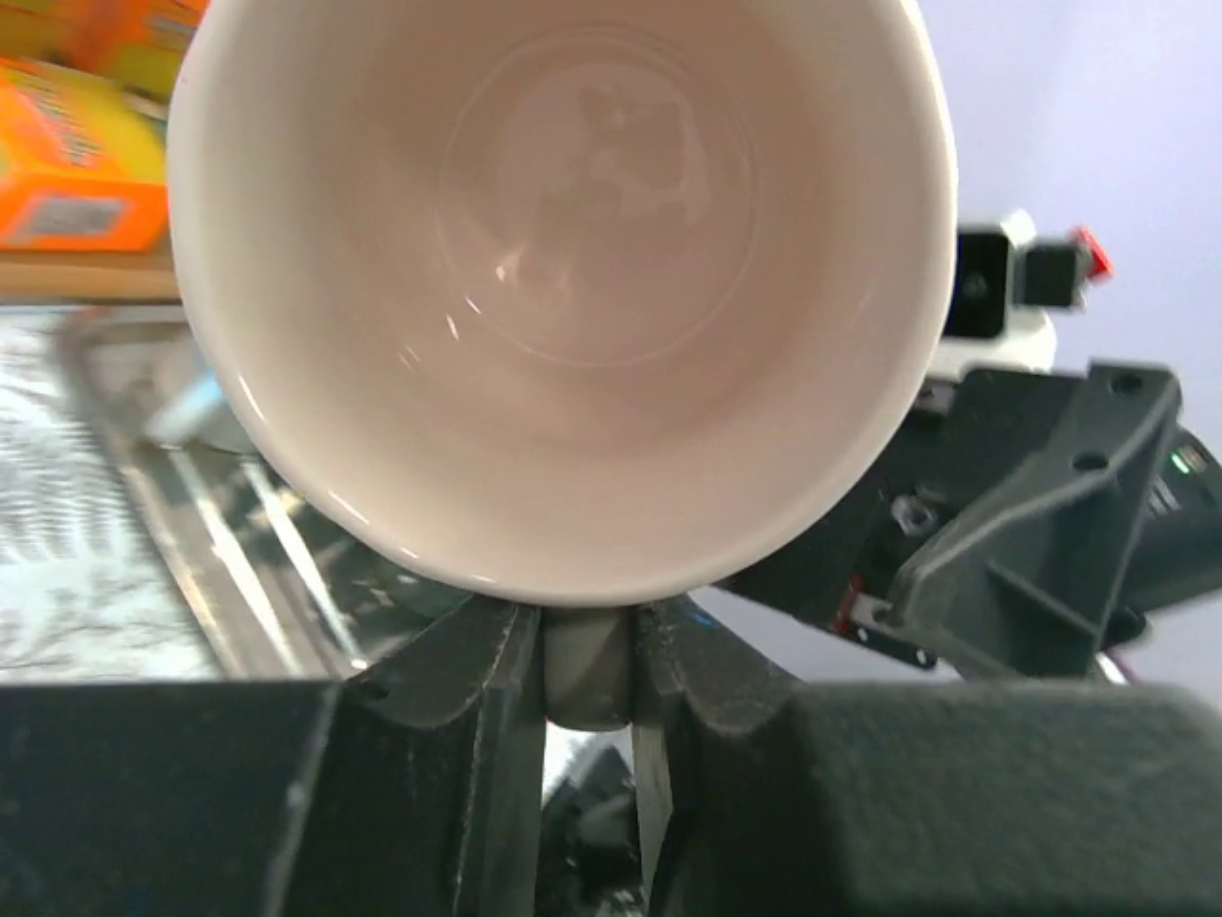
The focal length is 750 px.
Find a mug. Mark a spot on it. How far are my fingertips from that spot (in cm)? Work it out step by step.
Where the fingertips would meet: pixel (589, 556), depth ~ 14.9 cm
Mug: pixel (566, 287), depth ~ 13.7 cm
Ahead = object depth - fingertip depth = 13.7 - 14.9 = -1.2 cm
Right of the fingertips ~ -0.4 cm
Down from the fingertips ~ -5.0 cm
Distance = sqrt(ahead**2 + right**2 + down**2) = sqrt((-1.2)**2 + (-0.4)**2 + (-5.0)**2) = 5.2 cm
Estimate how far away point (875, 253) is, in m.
0.103
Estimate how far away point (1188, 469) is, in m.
0.260
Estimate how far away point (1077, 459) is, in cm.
19.5
